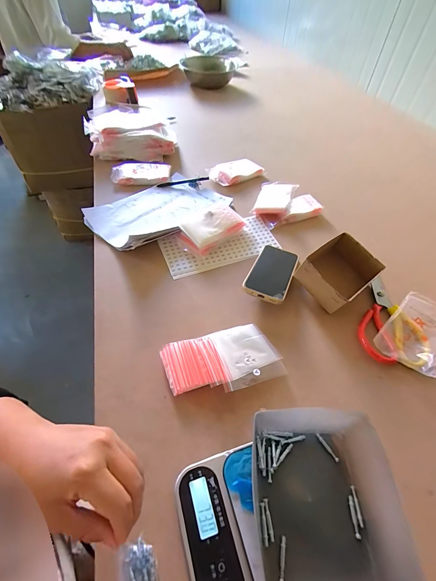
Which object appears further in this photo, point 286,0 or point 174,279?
point 286,0

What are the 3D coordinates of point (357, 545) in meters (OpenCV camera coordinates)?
(0.139, 0.253, 0.271)

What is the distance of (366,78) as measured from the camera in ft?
3.985

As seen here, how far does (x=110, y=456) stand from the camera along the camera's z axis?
23.8 centimetres

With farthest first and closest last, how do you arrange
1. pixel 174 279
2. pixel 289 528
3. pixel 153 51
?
1. pixel 153 51
2. pixel 174 279
3. pixel 289 528

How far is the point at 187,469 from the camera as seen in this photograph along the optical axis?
0.328 metres

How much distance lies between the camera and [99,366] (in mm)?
423

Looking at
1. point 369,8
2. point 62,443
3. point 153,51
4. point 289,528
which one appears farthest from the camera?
point 153,51

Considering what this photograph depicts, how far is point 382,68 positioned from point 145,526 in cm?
164.8

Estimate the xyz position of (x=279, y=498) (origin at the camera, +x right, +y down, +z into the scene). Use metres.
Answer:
(0.066, 0.222, 0.291)

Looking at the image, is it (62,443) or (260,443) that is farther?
(260,443)

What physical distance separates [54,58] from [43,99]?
0.212 m

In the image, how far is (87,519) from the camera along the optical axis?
0.230 metres

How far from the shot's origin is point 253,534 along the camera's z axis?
278 mm

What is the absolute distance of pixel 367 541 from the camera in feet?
0.895

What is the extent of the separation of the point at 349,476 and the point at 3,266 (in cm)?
197.9

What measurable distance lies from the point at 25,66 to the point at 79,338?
111.2 centimetres

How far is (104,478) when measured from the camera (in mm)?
225

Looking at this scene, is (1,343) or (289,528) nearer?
(289,528)

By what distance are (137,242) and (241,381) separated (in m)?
0.322

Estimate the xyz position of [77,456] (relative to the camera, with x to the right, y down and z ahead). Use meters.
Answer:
(-0.117, 0.139, 0.229)

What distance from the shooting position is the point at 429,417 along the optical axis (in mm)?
396

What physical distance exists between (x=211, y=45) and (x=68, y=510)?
7.280 feet
